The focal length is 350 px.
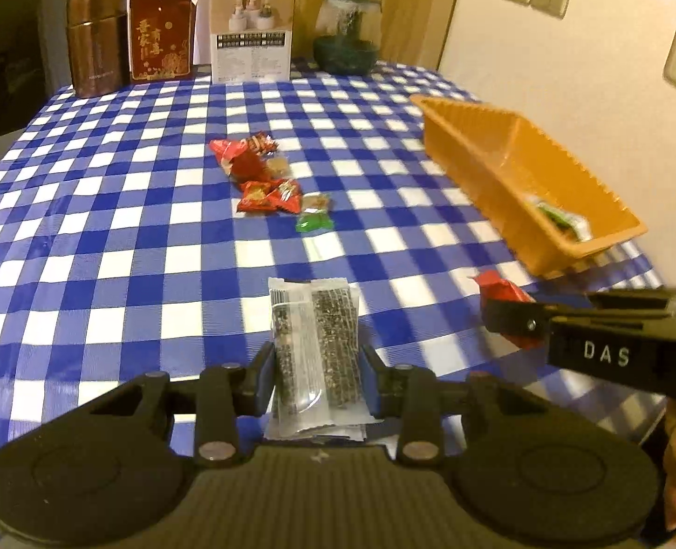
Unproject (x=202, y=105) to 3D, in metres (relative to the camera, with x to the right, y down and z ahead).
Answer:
(-0.191, -0.241, 0.428)

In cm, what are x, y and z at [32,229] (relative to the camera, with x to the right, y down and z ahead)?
(-28.3, -4.1, 22.8)

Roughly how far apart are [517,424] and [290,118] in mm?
445

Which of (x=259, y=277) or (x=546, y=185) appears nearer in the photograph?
(x=259, y=277)

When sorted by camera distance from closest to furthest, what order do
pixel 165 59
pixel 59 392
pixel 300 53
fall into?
pixel 59 392
pixel 165 59
pixel 300 53

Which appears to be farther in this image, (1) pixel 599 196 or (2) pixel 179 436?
(1) pixel 599 196

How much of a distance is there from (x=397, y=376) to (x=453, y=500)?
0.06 meters

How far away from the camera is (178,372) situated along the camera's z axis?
0.609ft

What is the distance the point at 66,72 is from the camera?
54.1 centimetres

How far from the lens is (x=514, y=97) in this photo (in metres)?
0.56

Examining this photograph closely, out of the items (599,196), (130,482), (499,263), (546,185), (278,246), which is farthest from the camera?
(546,185)

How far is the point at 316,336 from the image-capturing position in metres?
0.15

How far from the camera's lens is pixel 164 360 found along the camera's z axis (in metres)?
0.19

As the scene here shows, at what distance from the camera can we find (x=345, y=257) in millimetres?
270

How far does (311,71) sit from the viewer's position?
57.1 cm

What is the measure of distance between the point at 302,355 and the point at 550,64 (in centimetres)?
64.4

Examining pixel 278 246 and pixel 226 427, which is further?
pixel 278 246

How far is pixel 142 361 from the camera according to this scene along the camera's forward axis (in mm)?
184

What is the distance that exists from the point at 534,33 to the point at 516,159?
11.51 inches

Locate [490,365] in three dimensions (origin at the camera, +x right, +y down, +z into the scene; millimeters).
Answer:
(108, 64, 222)

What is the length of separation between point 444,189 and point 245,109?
11.30 inches

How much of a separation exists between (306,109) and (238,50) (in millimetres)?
171

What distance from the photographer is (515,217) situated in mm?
283
